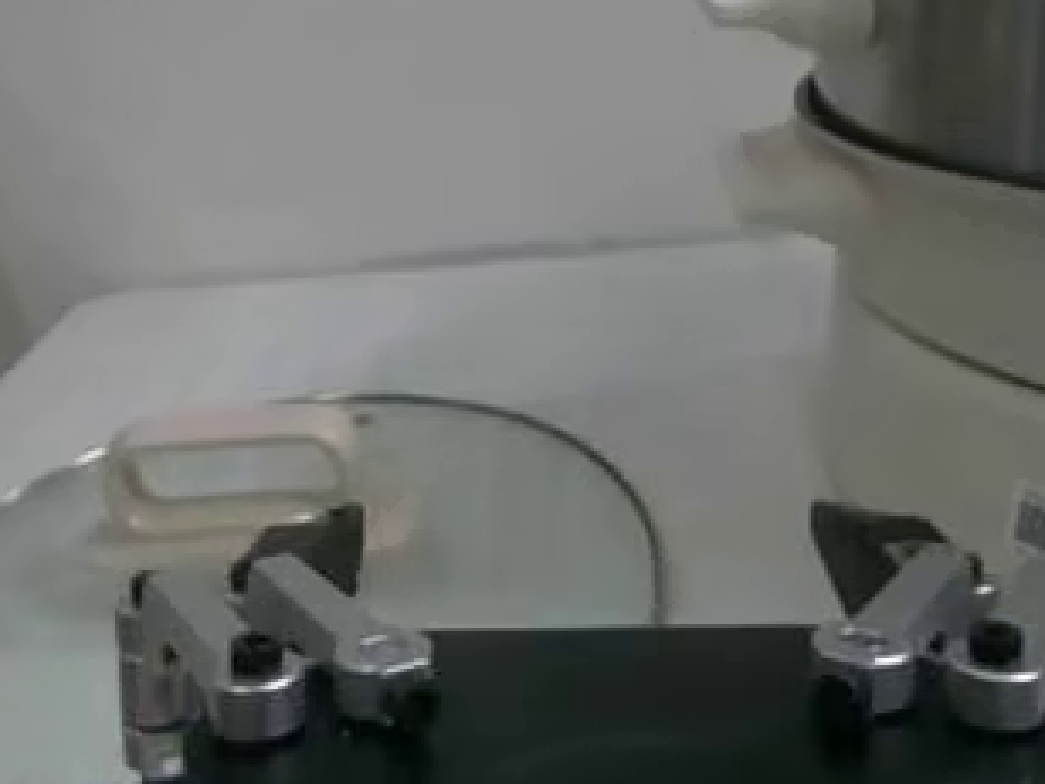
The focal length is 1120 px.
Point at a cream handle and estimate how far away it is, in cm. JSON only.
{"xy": [178, 436], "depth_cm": 36.2}
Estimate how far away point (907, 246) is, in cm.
32.2
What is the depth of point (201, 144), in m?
0.680
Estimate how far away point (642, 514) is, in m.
0.410
